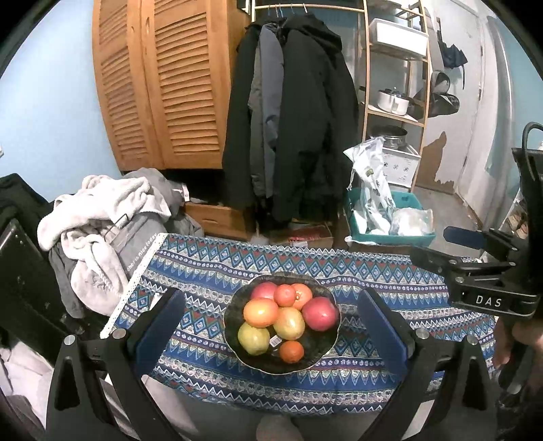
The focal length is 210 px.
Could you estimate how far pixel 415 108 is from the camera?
2.162 feet

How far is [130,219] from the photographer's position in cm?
50.2

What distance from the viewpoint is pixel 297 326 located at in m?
0.369

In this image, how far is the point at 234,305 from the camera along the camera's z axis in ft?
1.422

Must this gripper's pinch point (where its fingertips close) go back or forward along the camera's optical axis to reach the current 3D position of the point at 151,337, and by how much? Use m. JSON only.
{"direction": "back", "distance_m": 0.060}

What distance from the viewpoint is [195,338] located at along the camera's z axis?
40.4 centimetres

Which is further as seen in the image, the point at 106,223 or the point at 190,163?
the point at 190,163

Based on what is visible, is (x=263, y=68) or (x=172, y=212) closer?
(x=263, y=68)

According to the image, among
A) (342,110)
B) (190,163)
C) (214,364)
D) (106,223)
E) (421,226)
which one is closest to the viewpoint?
(214,364)

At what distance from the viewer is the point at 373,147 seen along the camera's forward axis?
652 mm

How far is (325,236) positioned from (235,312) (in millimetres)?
609

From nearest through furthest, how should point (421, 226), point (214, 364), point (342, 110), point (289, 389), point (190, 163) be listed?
1. point (289, 389)
2. point (214, 364)
3. point (342, 110)
4. point (421, 226)
5. point (190, 163)

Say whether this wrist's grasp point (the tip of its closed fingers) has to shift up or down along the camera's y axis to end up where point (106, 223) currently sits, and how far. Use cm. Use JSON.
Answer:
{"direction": "up", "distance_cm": 5.1}

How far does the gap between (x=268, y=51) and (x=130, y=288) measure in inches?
32.23

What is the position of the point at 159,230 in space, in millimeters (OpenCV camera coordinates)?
(-370, 4, 626)

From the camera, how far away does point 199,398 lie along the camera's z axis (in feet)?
0.962

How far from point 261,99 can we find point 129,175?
26.69 inches

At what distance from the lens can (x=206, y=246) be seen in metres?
0.587

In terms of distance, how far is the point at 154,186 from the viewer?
2.467 feet

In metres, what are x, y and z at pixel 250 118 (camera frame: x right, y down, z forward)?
(-0.062, -0.357, 0.608)

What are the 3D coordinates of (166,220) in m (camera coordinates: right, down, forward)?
(-0.369, -0.030, 0.673)

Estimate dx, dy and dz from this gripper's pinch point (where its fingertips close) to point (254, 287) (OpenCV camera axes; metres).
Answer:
(-0.037, 0.099, 0.330)

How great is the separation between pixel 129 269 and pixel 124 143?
0.728m

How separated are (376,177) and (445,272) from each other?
700 mm

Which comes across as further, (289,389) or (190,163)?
(190,163)

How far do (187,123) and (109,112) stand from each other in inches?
20.57

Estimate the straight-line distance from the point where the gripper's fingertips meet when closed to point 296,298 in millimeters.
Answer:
302
